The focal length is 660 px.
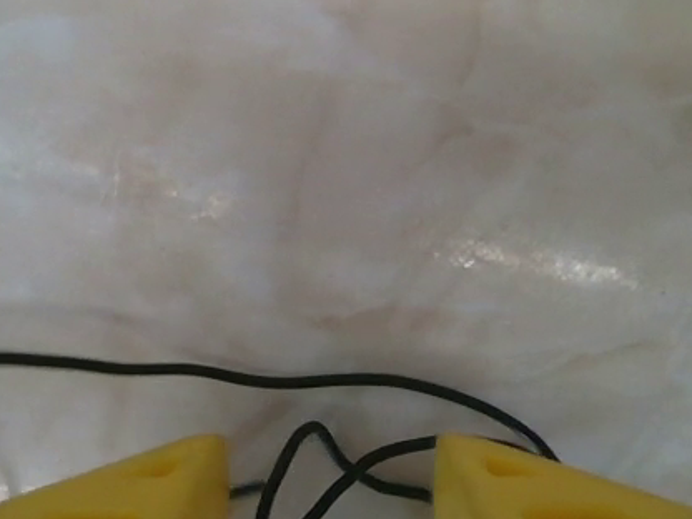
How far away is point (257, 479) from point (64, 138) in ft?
0.206

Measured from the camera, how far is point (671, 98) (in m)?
0.105

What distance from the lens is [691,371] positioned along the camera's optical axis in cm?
11.0

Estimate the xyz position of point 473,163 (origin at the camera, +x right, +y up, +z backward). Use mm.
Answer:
(20, 15, -104)

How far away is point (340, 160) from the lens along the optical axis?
0.103 metres

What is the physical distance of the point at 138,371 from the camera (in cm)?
10.5

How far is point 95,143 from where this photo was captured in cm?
10.1

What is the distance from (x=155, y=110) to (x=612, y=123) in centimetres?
7.3

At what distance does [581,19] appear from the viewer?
0.336 ft

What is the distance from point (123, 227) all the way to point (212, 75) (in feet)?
0.091

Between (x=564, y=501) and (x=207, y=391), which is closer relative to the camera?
(x=564, y=501)

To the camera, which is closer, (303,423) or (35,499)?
(35,499)

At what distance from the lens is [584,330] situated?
10.8 cm

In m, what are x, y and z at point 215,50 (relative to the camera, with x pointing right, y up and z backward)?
(-0.021, 0.033, -0.100)

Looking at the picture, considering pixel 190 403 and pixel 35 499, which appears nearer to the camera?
pixel 35 499

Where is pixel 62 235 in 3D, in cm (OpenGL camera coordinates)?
(-4.5, 0.4, -10.2)

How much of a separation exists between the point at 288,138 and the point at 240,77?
1.2 cm

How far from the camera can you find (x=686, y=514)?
7.0 cm

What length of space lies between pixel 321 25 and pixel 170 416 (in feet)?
0.220

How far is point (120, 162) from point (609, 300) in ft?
0.268

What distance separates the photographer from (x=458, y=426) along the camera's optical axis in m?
0.109
